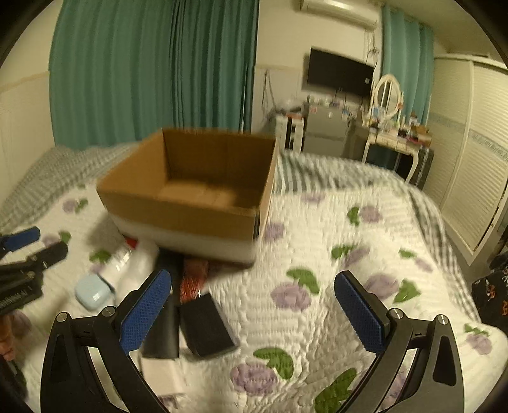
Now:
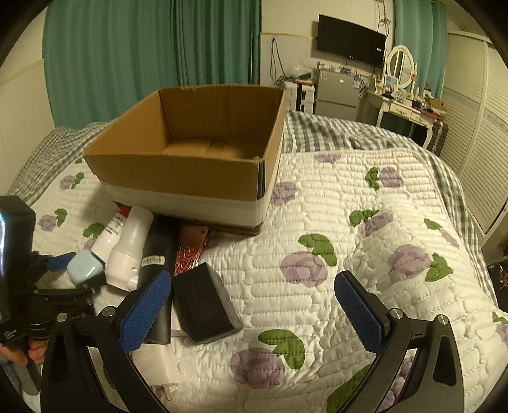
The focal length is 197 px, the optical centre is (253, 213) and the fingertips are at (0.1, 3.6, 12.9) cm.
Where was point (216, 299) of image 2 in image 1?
[217, 321]
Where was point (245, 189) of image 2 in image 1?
[242, 232]
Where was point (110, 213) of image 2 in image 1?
[115, 242]
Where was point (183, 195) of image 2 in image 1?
[186, 233]
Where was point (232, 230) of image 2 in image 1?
[229, 264]
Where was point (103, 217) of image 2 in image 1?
[108, 244]
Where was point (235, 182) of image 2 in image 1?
[235, 228]
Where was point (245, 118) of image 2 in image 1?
[240, 164]
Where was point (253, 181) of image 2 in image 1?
[249, 226]
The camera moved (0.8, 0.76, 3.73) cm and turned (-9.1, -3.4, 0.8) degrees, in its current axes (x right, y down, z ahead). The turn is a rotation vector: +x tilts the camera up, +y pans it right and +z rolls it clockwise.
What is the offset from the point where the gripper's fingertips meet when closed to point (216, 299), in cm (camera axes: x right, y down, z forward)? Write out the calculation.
Same point in image 1: (217, 321)
Lens distortion: too large to triangulate
Estimated depth ≈ 14.2 cm
Right of the camera ≈ -2.9 cm
Down from the camera ≈ 6.7 cm
From the fingertips = (right, down, depth) - fingertips = (-2.9, 6.7, 14.2) - (0.1, 3.6, 12.9) = (-3.0, 3.1, 1.3) cm
Between the fingers? no
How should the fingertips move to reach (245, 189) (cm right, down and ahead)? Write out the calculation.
Same point in image 1: (242, 232)
Lens distortion: small
With the camera's turn undone = (242, 232) rotated by (9.1, 3.4, -0.8) degrees = (254, 201)
Shift in y = 201 - 189 = 12 px
Pixels from centre = 201 - 213 = -12 px
Depth = (focal length · move down - pixels from centre · move ahead) / shift = (197 · 0.76 - (-12) · 3.73) / 12 = (149.72 - (-44.76)) / 12 = 194.48 / 12 = 16.2 cm
Right of the camera = (x - centre x) · depth / focal length = (245 - 253) · 16.2 / 197 = -0.7 cm
Down from the camera = (y - centre y) · depth / focal length = (189 - 213) · 16.2 / 197 = -2.0 cm
From the fingertips = (right, down, depth) - fingertips = (-0.7, -2.0, 16.2) - (0.1, 3.6, 12.9) = (-0.8, -5.6, 3.3) cm
Between the fingers? no
